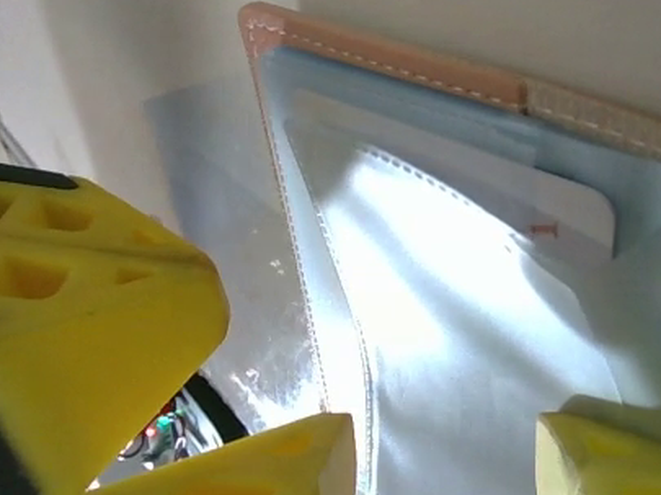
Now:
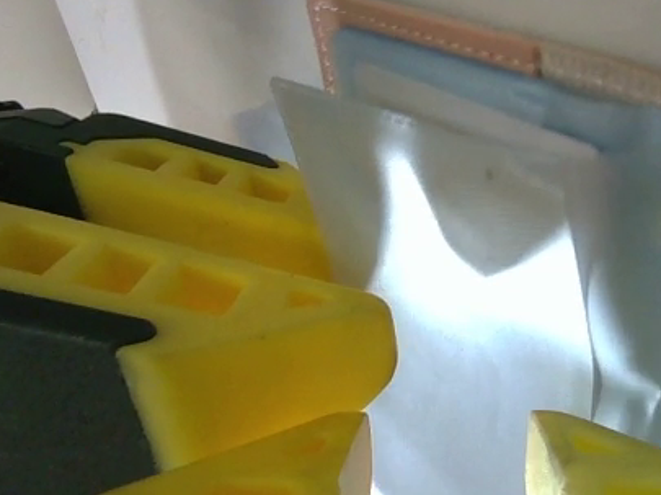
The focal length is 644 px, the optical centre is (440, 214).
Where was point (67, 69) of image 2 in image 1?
out of view
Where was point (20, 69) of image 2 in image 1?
out of view
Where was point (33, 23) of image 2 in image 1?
out of view
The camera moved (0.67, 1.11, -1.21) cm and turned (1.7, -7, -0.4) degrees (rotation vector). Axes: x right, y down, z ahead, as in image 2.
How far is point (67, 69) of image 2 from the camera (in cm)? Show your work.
Same point in image 1: out of view, so can't triangulate
Depth ≈ 53.4 cm
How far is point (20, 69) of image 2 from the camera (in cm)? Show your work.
Same point in image 1: out of view, so can't triangulate
Depth ≈ 51.7 cm
